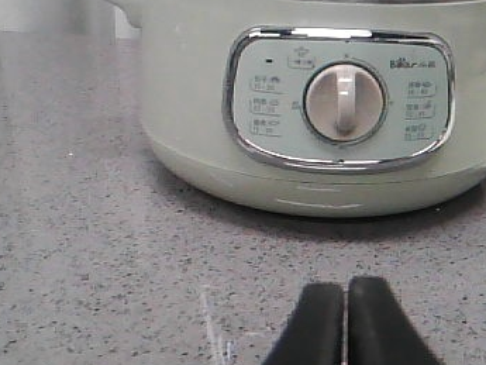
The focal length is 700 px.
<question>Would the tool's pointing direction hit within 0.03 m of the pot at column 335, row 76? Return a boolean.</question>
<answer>true</answer>
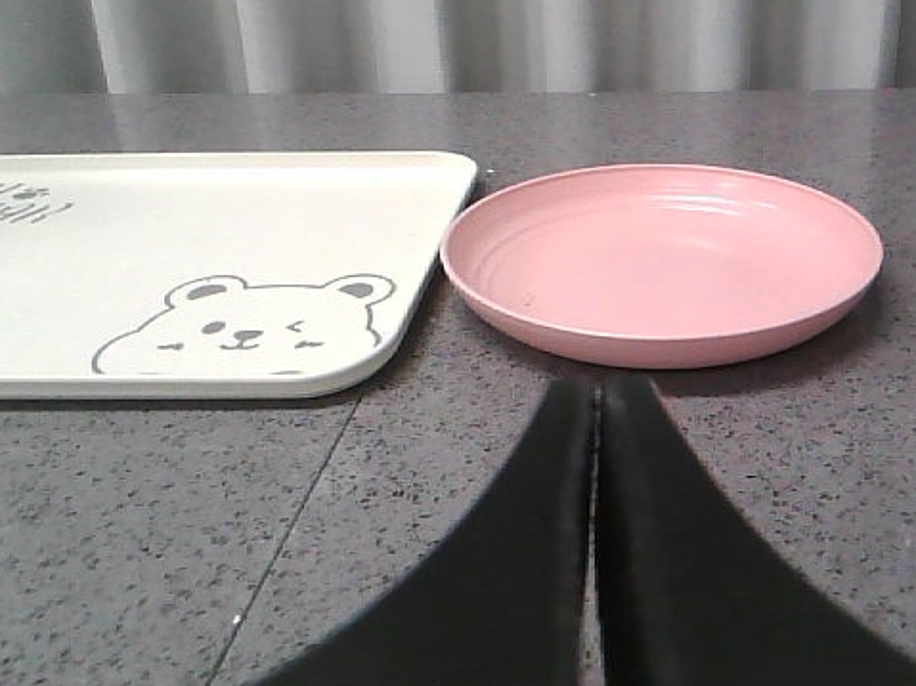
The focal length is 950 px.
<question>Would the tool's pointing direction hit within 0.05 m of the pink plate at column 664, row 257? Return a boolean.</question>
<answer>false</answer>
